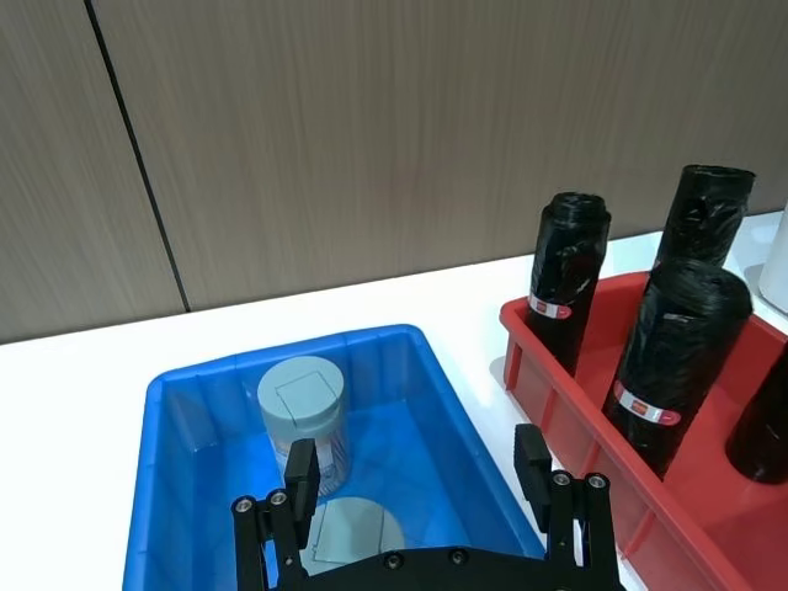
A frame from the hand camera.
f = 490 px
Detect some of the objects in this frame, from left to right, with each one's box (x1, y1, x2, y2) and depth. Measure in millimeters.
blue plastic bin: [123, 325, 543, 591]; 328 mm
white container: [257, 356, 348, 495]; 262 mm
red plastic bin: [500, 273, 788, 591]; 293 mm
black plastic bag roll: [526, 192, 611, 374]; 287 mm
black plastic bag roll: [603, 259, 752, 478]; 210 mm
black plastic bag roll: [655, 165, 755, 266]; 320 mm

